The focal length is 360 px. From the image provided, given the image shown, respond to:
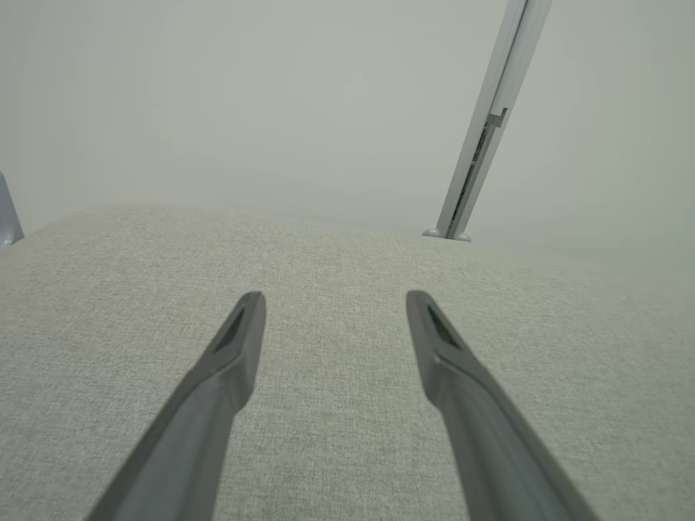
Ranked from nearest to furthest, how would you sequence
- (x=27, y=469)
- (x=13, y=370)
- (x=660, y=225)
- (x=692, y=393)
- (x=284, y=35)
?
(x=27, y=469) → (x=13, y=370) → (x=692, y=393) → (x=284, y=35) → (x=660, y=225)

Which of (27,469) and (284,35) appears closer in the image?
(27,469)

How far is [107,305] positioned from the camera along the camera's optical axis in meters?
0.255

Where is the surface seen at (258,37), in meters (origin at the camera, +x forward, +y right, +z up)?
(0.640, -0.157, 0.398)

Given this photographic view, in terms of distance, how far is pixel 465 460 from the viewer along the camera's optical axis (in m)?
0.065

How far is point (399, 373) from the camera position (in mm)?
231

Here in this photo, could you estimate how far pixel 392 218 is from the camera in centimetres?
81.2

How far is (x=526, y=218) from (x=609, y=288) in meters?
0.436

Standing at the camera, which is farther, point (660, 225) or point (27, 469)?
point (660, 225)

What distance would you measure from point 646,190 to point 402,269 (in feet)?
2.482

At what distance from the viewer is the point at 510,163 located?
29.49 inches

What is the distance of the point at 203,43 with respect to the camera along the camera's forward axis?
0.642 meters

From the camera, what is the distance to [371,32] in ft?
2.091

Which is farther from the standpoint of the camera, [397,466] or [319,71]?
[319,71]

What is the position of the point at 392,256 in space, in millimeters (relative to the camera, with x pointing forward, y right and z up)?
(384, 49, 4)

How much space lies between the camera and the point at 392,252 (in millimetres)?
397

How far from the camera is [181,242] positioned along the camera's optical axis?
0.351 m

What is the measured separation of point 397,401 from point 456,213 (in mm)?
672

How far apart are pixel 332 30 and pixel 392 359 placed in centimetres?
62.0

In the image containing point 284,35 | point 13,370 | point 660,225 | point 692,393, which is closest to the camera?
point 13,370

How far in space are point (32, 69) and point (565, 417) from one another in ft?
3.185

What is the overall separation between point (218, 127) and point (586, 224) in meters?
0.835

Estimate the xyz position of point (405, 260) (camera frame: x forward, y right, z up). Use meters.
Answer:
(0.378, 0.062, -0.001)
